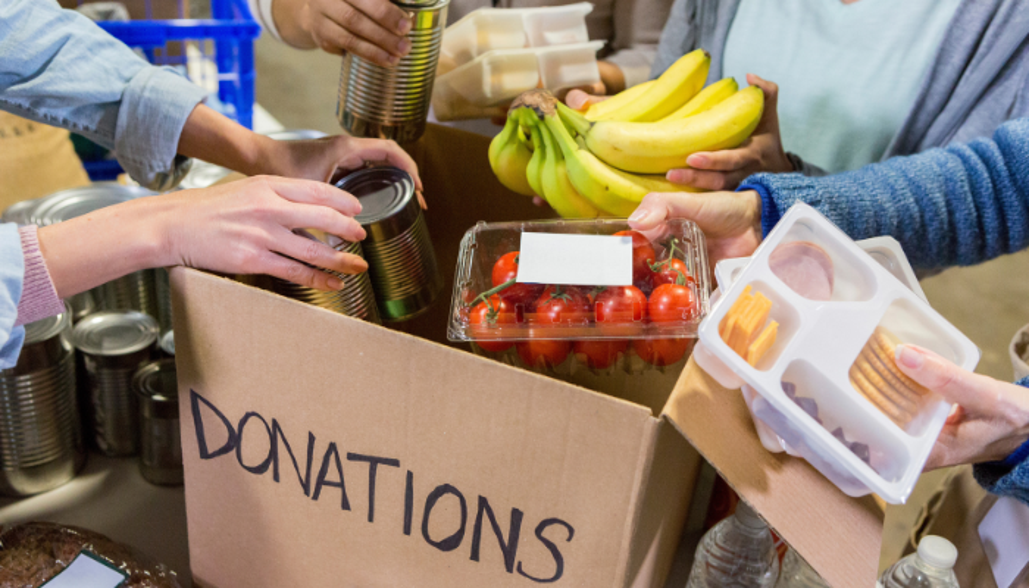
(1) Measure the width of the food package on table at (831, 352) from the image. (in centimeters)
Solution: 16.1 cm or so.
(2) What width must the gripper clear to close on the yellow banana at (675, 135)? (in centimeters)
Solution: 3.7 cm, roughly.
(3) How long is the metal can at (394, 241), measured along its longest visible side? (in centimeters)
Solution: It comes to about 11.9 cm.
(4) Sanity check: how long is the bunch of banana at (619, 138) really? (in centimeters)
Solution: Roughly 22.4 cm at its longest.
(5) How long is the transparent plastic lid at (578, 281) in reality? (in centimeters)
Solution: 17.1 cm.
